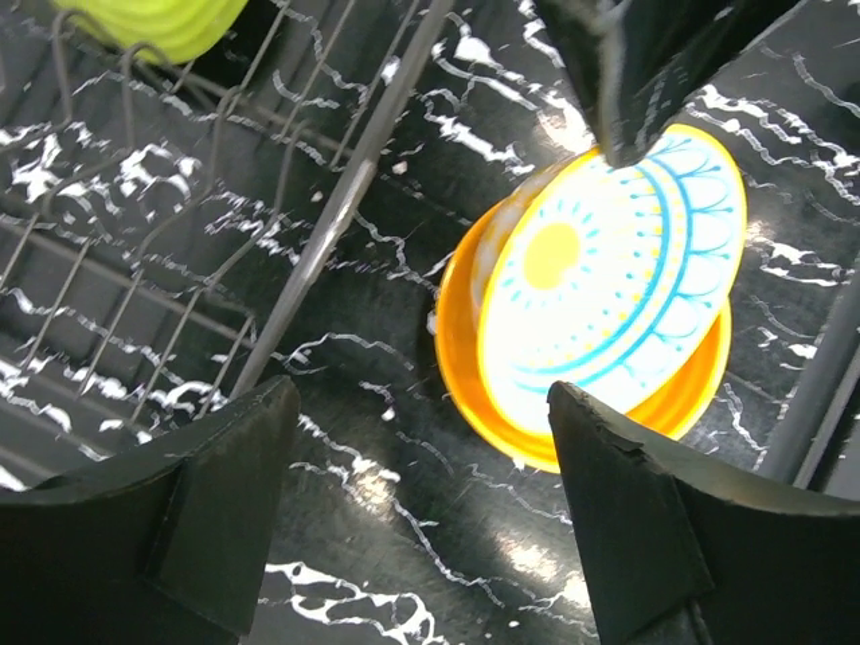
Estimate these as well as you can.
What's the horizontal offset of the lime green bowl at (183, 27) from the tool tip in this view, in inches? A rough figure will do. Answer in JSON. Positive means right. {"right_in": -5}
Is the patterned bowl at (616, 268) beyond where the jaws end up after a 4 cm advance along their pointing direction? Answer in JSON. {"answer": true}
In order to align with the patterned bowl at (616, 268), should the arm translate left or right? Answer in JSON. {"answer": "right"}
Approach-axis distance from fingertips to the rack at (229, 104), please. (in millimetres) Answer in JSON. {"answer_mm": 200}
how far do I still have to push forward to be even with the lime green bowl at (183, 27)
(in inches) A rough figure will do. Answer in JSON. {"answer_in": 8}
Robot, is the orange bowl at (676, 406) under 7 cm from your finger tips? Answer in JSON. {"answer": false}
